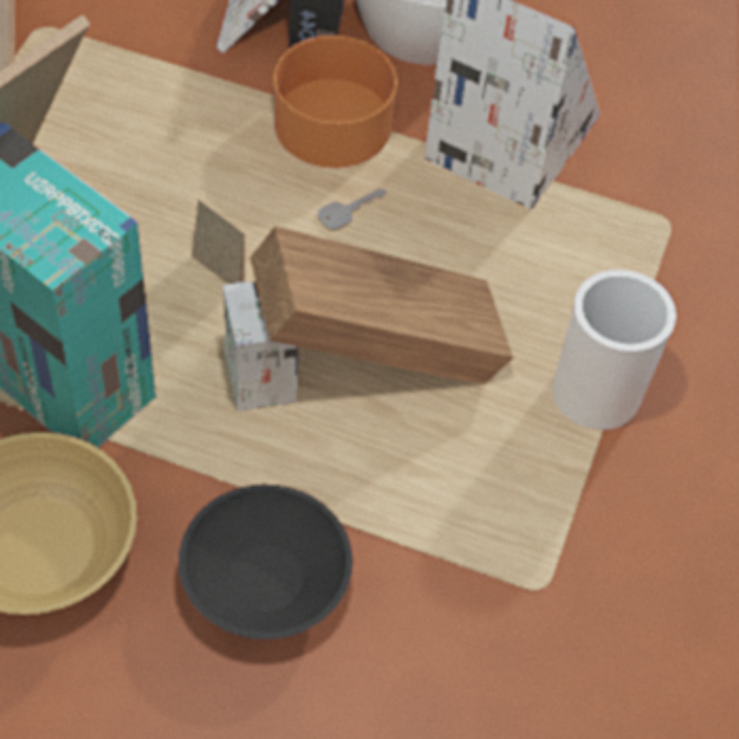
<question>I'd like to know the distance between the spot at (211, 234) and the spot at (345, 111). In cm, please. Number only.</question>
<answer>17.0</answer>
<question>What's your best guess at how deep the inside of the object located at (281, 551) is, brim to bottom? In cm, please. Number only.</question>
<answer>2.4</answer>
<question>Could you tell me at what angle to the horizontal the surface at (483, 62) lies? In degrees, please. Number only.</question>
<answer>90</answer>
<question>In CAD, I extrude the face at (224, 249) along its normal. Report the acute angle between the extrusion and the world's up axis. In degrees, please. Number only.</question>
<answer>79</answer>
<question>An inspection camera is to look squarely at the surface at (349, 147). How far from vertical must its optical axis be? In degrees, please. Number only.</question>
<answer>90</answer>
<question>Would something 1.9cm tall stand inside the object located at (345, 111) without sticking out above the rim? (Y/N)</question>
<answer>Y</answer>
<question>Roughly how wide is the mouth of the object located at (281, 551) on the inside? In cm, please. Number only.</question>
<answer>9.4</answer>
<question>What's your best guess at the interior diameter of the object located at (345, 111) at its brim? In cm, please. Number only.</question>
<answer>8.4</answer>
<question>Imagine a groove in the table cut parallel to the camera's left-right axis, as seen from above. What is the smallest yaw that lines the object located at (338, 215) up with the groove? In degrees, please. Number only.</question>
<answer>36</answer>
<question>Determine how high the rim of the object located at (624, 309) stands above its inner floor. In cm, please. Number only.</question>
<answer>7.9</answer>
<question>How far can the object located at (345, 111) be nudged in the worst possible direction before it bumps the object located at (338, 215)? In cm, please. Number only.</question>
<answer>2.8</answer>
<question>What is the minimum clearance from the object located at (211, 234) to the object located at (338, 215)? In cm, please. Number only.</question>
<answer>7.3</answer>
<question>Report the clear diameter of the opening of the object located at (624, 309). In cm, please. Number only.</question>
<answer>5.2</answer>
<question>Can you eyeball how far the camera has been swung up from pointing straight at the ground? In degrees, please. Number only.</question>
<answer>35</answer>
